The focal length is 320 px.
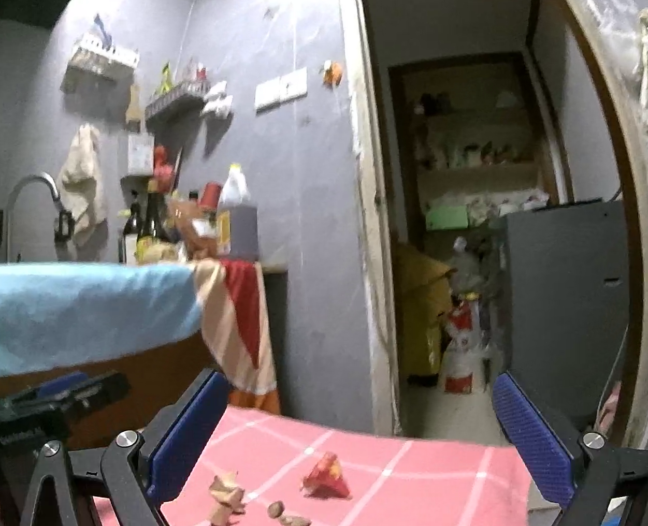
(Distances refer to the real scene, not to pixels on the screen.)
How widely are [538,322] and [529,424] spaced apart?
102.4cm

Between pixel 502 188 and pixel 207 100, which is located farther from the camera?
pixel 502 188

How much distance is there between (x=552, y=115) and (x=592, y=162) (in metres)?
0.578

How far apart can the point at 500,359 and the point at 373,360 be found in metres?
0.704

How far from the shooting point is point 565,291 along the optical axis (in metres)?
0.820

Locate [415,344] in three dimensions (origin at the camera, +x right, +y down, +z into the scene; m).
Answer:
(0.481, 0.428, 1.595)

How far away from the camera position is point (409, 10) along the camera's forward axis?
1.382 m

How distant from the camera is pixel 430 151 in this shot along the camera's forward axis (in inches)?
73.80

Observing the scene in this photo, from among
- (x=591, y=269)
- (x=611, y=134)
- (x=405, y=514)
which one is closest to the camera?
(x=405, y=514)

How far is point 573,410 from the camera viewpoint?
0.782 m

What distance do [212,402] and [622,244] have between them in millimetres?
1242

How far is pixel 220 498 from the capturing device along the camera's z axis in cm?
23.6

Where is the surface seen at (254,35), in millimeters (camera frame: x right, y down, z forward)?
(-262, -790, 885)

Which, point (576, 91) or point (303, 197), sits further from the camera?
point (576, 91)

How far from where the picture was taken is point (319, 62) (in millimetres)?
779

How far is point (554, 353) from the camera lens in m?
0.829

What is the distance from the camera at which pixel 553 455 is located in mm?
54

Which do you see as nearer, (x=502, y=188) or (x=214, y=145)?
(x=214, y=145)

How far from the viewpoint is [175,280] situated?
1.603 feet

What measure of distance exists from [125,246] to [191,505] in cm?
76.7

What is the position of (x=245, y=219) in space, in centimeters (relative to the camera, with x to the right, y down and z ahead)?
(-17.8, -9.9, 70.0)

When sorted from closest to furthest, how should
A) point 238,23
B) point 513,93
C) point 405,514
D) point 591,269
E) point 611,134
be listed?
1. point 405,514
2. point 611,134
3. point 591,269
4. point 238,23
5. point 513,93

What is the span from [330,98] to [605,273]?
104.2 cm
